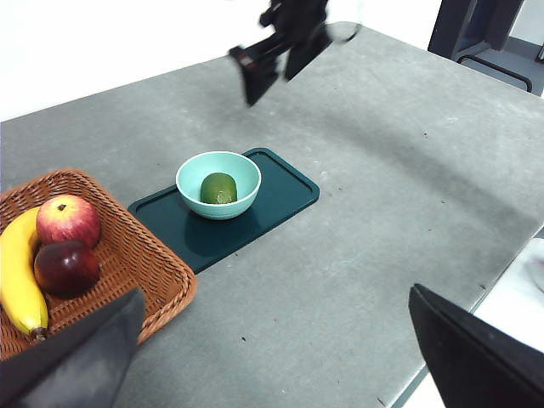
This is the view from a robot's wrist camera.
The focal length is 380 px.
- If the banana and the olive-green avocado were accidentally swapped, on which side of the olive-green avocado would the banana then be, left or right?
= right
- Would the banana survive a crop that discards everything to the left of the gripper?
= no
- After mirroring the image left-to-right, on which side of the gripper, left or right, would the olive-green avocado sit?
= right
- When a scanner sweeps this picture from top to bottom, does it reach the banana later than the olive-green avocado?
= yes
